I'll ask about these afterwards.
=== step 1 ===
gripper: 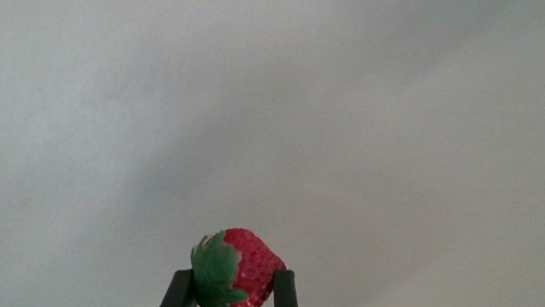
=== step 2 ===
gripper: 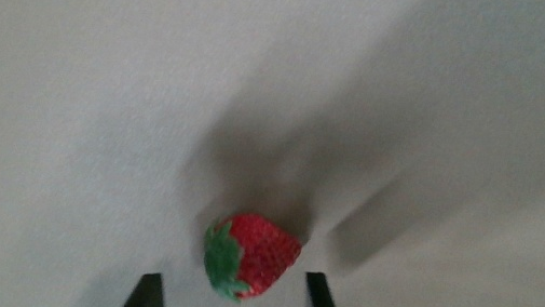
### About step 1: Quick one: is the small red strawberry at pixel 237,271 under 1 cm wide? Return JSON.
{"result": false}

